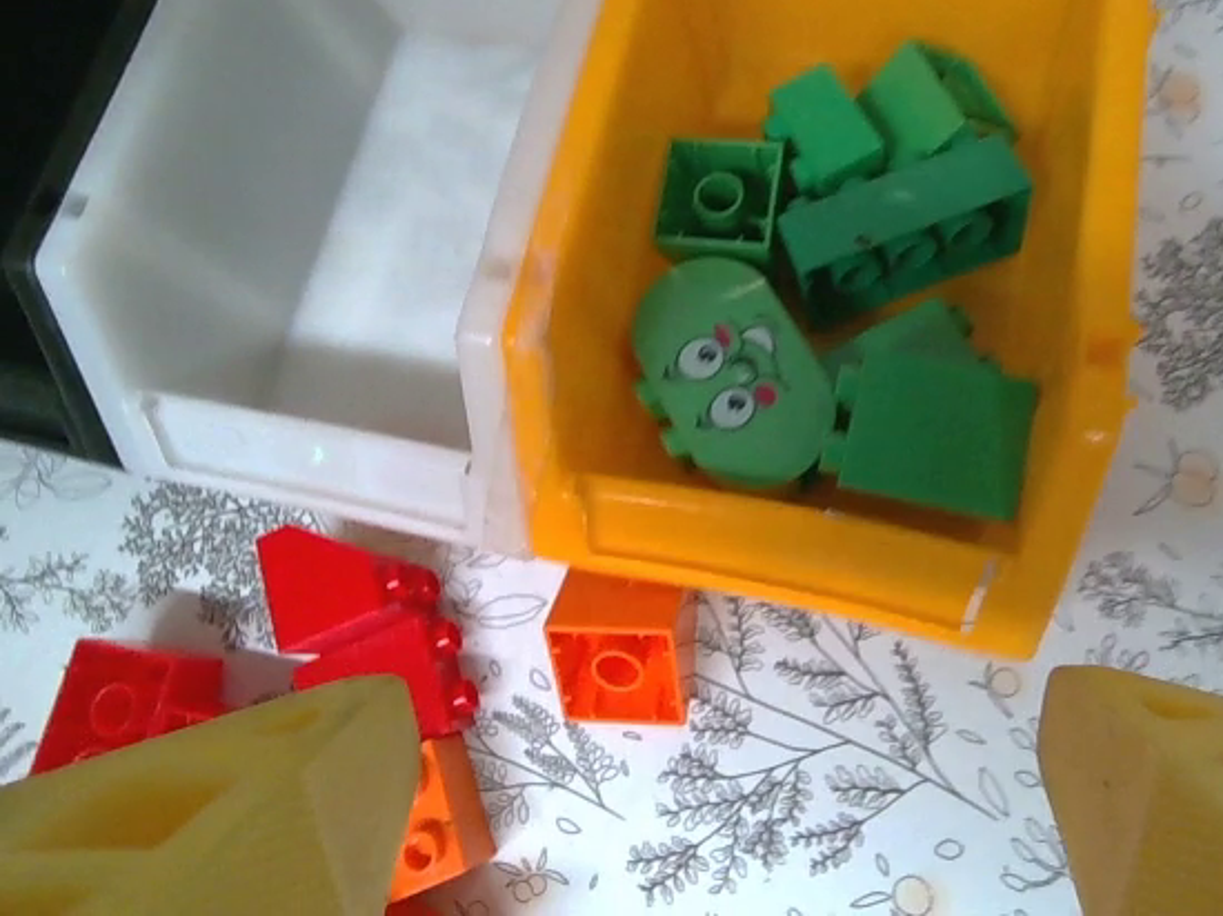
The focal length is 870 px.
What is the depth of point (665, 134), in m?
0.22
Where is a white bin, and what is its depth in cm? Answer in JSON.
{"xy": [336, 227], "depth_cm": 28.2}
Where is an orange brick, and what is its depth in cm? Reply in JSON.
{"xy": [621, 654], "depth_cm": 21.0}
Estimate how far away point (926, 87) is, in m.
0.23
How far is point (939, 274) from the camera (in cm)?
24.1
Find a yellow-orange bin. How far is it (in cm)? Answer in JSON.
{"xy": [779, 528], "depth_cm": 19.1}
